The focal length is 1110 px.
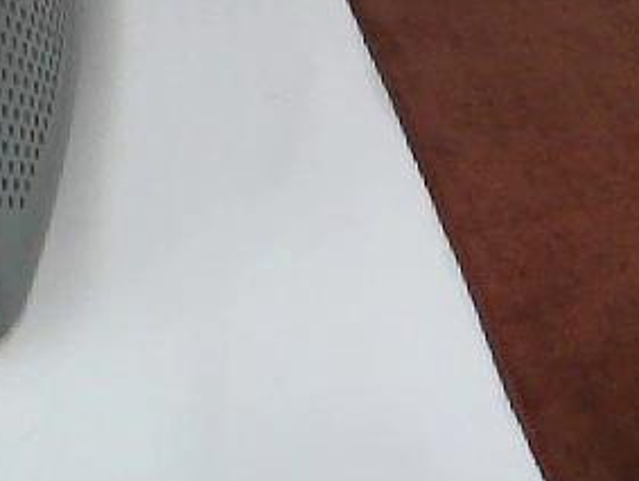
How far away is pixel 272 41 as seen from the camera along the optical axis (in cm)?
60.5

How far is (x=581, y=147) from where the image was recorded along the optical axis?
0.540 m

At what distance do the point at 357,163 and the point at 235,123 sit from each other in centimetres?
6.8

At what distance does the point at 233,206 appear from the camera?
0.518m

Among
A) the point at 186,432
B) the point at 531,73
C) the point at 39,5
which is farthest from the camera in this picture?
the point at 531,73

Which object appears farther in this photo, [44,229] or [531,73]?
[531,73]

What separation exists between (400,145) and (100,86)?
6.31 inches

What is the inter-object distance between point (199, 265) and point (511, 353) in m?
0.142

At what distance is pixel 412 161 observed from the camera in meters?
0.537

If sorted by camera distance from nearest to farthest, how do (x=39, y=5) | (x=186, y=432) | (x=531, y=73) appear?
1. (x=186, y=432)
2. (x=39, y=5)
3. (x=531, y=73)

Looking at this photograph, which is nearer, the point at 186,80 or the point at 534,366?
the point at 534,366

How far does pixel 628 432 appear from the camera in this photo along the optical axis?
0.427 meters

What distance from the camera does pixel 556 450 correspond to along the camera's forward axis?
422 millimetres

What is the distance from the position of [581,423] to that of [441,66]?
8.97 inches

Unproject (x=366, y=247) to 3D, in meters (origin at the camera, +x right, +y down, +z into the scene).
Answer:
(0.021, 0.003, 0.498)

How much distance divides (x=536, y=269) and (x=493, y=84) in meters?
0.128

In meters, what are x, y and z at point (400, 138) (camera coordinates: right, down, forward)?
(0.040, -0.050, 0.548)

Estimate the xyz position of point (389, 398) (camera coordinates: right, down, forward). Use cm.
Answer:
(2.8, 6.3, 44.0)

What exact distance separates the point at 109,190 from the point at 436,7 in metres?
0.217

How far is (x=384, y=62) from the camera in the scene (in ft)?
1.934

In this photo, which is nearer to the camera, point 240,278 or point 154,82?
point 240,278

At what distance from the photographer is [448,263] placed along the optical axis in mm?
491

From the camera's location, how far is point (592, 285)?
47.9cm
